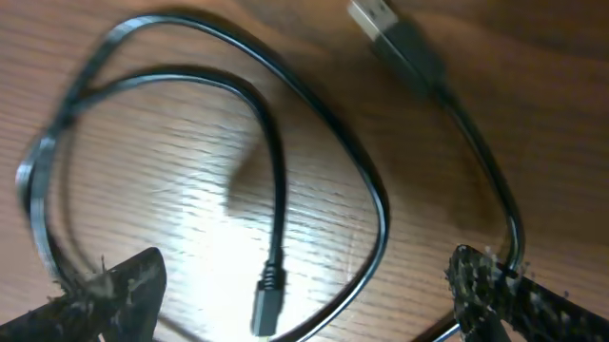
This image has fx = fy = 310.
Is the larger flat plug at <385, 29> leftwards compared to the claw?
no
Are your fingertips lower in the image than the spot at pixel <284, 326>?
No.
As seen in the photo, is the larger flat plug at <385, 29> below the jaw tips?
No.
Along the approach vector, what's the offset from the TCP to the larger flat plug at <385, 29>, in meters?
About 0.035 meters along the axis.
